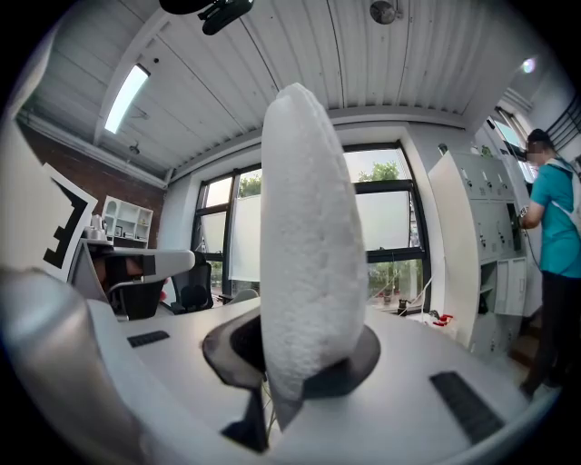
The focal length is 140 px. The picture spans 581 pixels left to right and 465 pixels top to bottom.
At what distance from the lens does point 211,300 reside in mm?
1398

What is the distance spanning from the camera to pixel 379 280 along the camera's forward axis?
1.40m

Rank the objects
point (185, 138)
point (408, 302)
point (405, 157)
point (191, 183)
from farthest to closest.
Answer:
1. point (191, 183)
2. point (185, 138)
3. point (405, 157)
4. point (408, 302)

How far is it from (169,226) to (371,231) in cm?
347.6

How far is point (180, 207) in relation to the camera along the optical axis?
213.5 centimetres

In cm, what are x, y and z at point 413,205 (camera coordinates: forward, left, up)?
(129.0, -140.9, 27.8)

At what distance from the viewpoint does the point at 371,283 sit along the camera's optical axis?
141.1 centimetres

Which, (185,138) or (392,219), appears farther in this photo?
(185,138)

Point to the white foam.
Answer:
(309, 236)

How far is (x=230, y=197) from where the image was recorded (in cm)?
208.8

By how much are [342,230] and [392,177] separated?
2.02 metres

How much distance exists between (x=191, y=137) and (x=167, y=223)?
5.747ft

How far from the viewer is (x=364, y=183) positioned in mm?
1493

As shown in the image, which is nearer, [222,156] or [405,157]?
[405,157]

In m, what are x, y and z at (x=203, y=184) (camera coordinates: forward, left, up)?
(2.483, 1.874, 0.932)

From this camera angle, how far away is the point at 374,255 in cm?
131.3

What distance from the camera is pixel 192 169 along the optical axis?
2.20 m

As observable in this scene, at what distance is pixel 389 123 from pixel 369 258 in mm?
1682
